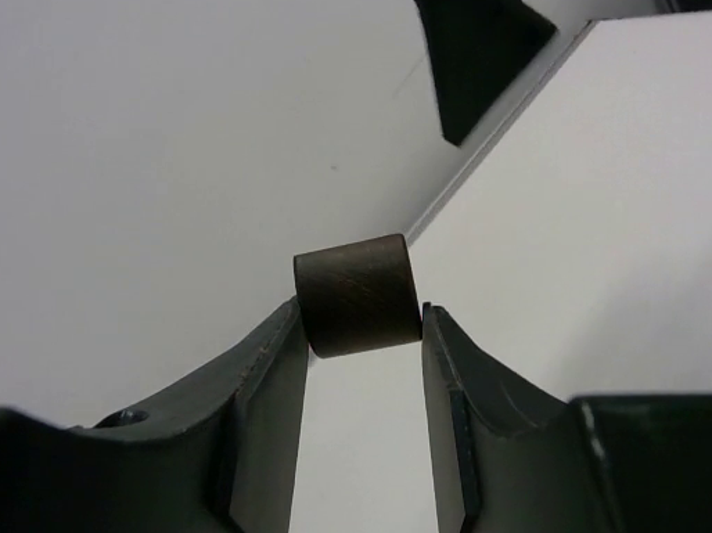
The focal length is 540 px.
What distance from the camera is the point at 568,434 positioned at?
0.038m

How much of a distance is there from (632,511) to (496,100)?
26.8cm

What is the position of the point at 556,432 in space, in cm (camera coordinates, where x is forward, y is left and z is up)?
(4.0, -1.5, -1.2)

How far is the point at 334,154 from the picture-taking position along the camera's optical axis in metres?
0.780

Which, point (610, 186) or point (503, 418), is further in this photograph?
point (610, 186)

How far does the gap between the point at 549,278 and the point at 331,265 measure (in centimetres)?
48.1

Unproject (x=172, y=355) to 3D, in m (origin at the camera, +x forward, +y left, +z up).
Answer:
(0.774, 0.254, -0.122)

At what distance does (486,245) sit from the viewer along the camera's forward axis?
0.673 metres

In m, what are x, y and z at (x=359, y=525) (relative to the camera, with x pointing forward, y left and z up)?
(0.554, -0.004, -0.260)

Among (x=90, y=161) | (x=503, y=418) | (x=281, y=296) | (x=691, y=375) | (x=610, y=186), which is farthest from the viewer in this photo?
(x=281, y=296)

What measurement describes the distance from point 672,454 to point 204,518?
55 mm

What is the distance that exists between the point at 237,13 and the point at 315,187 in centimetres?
24.8

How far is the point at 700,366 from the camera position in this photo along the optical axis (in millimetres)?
418

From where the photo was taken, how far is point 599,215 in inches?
22.75

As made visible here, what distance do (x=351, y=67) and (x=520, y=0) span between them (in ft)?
1.777

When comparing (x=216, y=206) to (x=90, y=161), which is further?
(x=216, y=206)

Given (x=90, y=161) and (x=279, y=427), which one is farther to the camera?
(x=90, y=161)

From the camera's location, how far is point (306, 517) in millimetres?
609

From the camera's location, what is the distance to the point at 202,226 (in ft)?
2.414

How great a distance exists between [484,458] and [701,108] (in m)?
0.661

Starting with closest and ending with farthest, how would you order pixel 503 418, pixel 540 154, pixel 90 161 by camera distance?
pixel 503 418, pixel 90 161, pixel 540 154

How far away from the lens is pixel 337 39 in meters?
0.728

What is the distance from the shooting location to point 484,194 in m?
0.740
